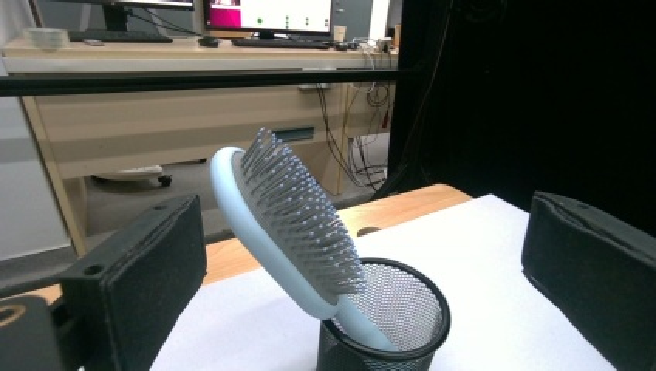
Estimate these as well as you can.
The spot at (280,102) is how far from the camera?
1. 1.5 m
2. 7.5 m
3. 4.3 m
4. 2.5 m
-> 1. 1.5 m
The spot at (588,53) is how far from the camera?
1. 0.5 m
2. 1.1 m
3. 2.3 m
-> 2. 1.1 m
The spot at (130,206) is how far from the camera?
1. 1.6 m
2. 3.5 m
-> 1. 1.6 m
The spot at (341,73) is how far from the camera?
1. 2.4 m
2. 1.2 m
-> 2. 1.2 m
The spot at (283,135) is how far from the camera?
1. 1.5 m
2. 0.7 m
-> 1. 1.5 m
The spot at (483,139) is how far from the camera?
1. 0.9 m
2. 2.5 m
3. 1.5 m
-> 3. 1.5 m
Straight-line distance, the hairbrush near (282,224) to the spot at (483,139)?
1. 2.7 m
2. 1.5 m
-> 2. 1.5 m
